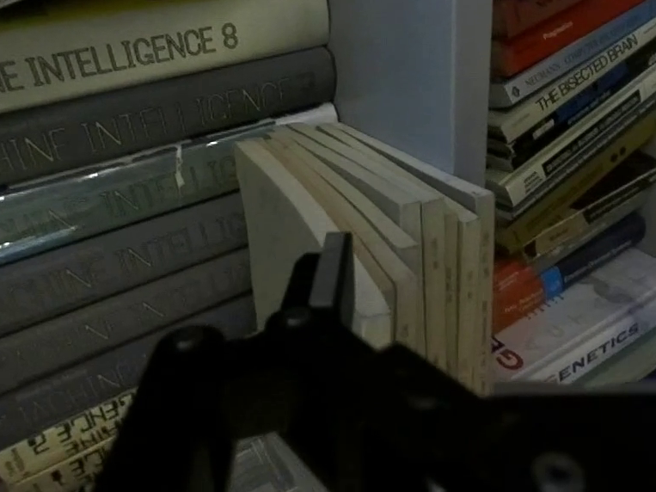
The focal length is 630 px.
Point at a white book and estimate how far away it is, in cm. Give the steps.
Pixel: (616, 304)
Edges: (562, 292), (605, 359)
Apparent size = √((605 − 562)² + (359 − 292)²) = 80 px
Real size ≈ 8.1 cm
Depth = focal length × real size / apparent size = 630 × 8.1 / 80 = 63.8 cm
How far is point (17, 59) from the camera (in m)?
0.320
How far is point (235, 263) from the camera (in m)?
0.429
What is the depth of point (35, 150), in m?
0.337
